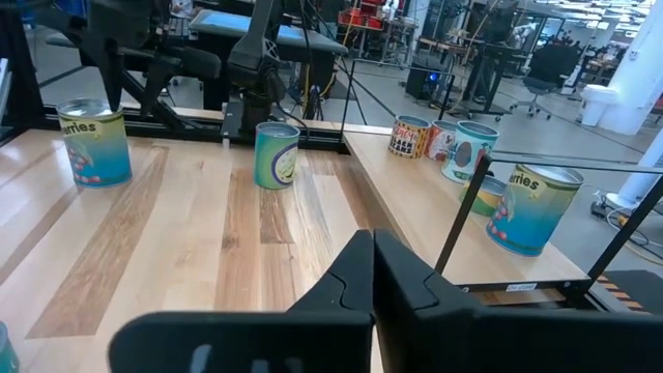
**Any idea how wide the pale-blue-topped can at column 277, row 135 is (millimeters)? Tell me briefly.**
59 millimeters

**What's the physical length of the pale-blue-topped can at column 277, row 135 (millimeters)? Tell me briefly.**
Somewhere around 102 millimeters.

